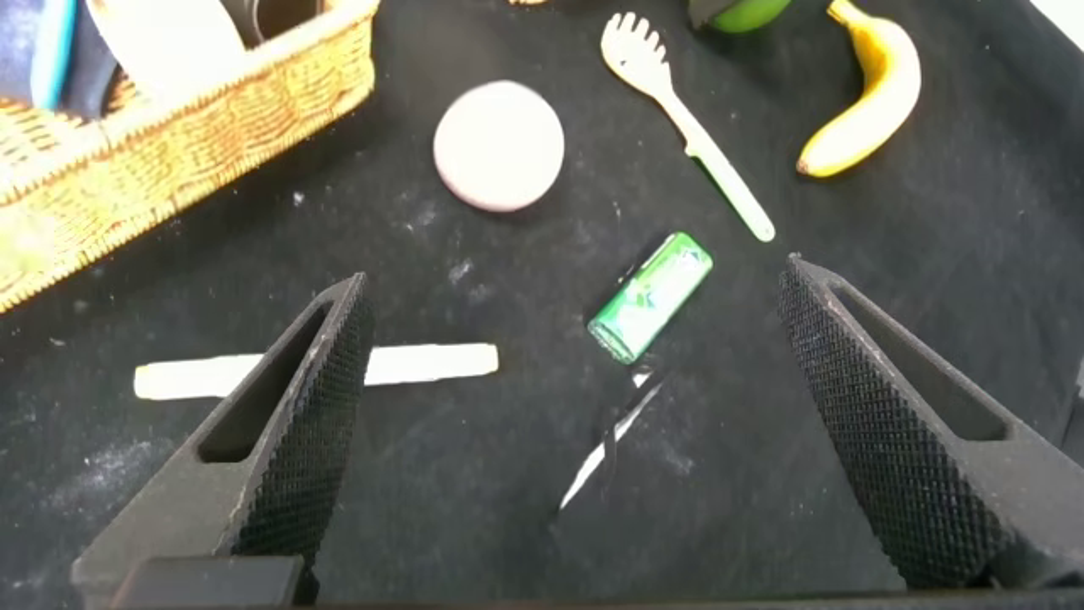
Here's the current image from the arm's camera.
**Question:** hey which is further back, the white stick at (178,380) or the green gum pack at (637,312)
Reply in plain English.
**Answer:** Between the white stick at (178,380) and the green gum pack at (637,312), the one lying at greater depth is the green gum pack.

